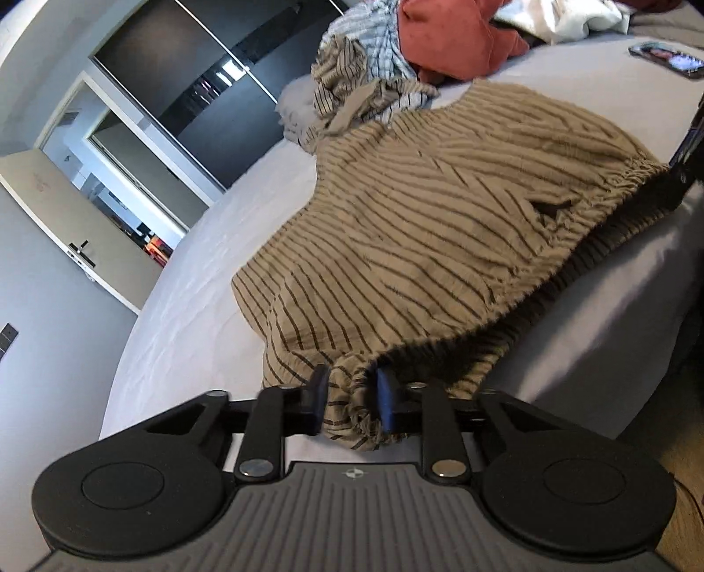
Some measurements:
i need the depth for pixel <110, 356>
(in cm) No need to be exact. It's about 158 cm away.
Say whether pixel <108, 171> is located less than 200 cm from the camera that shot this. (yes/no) No.
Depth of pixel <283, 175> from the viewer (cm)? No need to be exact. 94 cm.
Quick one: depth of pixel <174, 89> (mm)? Estimated at 1923 mm.
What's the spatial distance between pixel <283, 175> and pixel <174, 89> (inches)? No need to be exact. They're about 79 in apart.
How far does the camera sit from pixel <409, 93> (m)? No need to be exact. The depth is 0.52 m.
